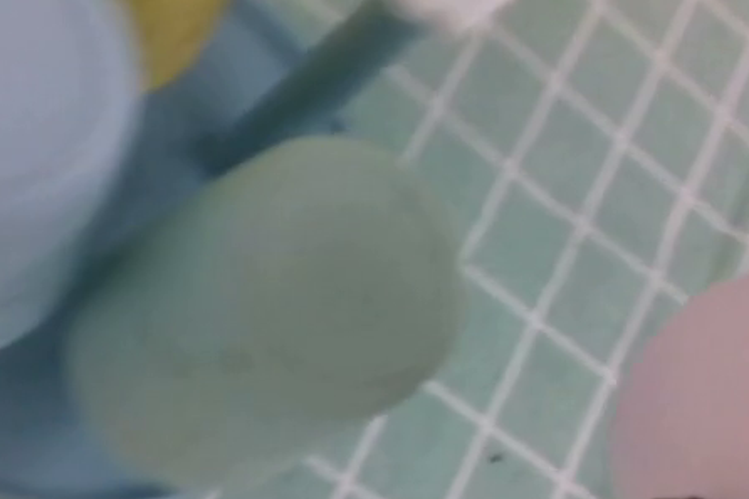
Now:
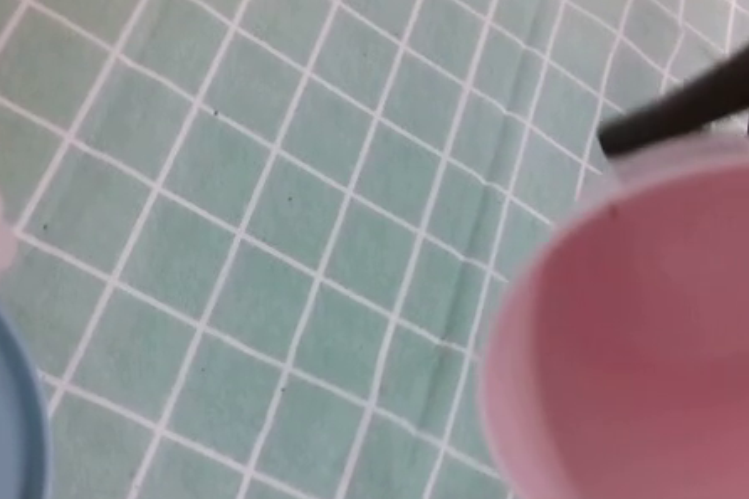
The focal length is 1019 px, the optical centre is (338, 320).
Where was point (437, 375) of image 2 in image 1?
[718, 261]
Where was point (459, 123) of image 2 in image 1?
out of view
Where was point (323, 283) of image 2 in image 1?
[620, 148]
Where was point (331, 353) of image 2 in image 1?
[622, 219]
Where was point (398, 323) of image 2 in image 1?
[687, 202]
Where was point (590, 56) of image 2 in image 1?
out of view
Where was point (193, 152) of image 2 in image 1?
out of view
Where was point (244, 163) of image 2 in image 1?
[558, 14]
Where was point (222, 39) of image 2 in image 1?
out of view
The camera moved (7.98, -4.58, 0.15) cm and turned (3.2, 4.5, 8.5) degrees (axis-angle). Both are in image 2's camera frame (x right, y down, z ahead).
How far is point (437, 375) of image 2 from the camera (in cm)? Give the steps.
Match in image 1: (718, 261)
Lens distortion: small
Corrected for the turn = (718, 261) rotated by (-3.2, -4.5, -8.5) degrees = (620, 270)
Shift in x = 620 - 437 = 183 px
Pixels from centre = 620 - 338 = 282 px
Depth = (focal length · move right - pixels from centre · move ahead) / shift = (1019 · 7.98 - 282 · 0.15) / 183 = (8131.62 - 42.3) / 183 = 8089.32 / 183 = 44.2 cm
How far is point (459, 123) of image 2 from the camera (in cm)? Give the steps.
Match in image 1: out of view, so can't triangulate
Estimated depth ≈ 50.5 cm
